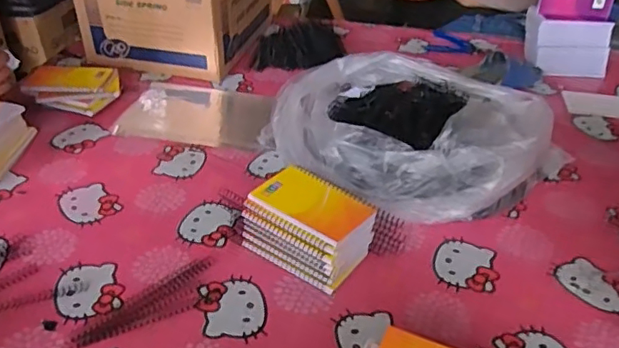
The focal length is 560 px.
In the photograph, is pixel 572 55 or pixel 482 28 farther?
pixel 482 28

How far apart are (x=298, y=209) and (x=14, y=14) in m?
2.373

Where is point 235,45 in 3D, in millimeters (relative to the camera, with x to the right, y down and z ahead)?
(-147, -254, 1100)

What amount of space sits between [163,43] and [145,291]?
0.568m

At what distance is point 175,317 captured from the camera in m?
0.601

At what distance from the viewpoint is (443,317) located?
2.023ft

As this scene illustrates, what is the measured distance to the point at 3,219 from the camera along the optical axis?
722 mm

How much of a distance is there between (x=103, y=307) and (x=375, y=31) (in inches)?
35.17

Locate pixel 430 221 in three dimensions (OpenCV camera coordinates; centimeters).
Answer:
(15.8, 6.2, 73.7)

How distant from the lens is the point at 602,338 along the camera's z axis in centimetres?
60.2

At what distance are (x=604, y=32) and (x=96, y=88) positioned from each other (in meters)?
0.944

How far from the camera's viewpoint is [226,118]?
115.5 cm

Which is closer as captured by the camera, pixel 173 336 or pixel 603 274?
pixel 173 336

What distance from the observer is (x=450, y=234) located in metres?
0.723

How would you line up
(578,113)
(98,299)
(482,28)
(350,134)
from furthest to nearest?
(482,28) → (578,113) → (350,134) → (98,299)

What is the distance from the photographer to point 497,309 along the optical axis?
0.627 meters

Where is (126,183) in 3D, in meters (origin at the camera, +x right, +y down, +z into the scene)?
(-0.260, 0.013, 0.792)

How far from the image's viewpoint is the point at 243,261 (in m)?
0.671

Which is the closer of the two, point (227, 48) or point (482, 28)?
point (227, 48)

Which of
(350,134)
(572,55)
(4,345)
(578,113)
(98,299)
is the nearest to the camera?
(4,345)

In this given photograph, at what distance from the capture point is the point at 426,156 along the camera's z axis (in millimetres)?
721

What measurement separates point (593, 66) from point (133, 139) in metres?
0.882

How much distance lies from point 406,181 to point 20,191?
20.83 inches
